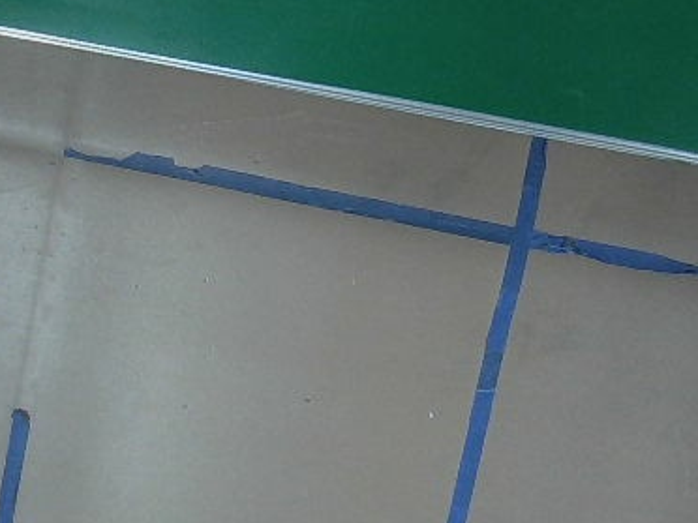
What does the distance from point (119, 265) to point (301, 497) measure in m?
0.163

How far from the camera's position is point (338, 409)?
47.6 cm

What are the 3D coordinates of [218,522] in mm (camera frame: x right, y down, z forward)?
(-72, 145, 477)

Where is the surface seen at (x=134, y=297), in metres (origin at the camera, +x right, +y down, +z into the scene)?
(-0.117, 0.019, 0.470)

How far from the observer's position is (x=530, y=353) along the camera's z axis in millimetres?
477

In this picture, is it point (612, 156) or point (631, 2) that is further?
point (612, 156)

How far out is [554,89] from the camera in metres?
0.399

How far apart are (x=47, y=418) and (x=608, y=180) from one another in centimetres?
33.0

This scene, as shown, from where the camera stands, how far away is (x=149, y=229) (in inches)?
18.46

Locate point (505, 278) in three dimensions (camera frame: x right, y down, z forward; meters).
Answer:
(0.083, 0.009, 0.475)

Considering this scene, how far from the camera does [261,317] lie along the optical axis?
473 millimetres

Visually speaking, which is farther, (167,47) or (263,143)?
(263,143)

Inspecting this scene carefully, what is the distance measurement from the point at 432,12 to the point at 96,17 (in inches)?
5.93

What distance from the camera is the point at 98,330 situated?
47.0 centimetres

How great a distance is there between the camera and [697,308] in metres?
0.479

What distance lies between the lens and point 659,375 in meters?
0.480

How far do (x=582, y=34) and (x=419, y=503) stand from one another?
0.835ft

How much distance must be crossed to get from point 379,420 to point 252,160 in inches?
6.21

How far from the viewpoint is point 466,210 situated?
0.473 meters

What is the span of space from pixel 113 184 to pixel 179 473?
0.163 meters

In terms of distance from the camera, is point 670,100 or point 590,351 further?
point 590,351
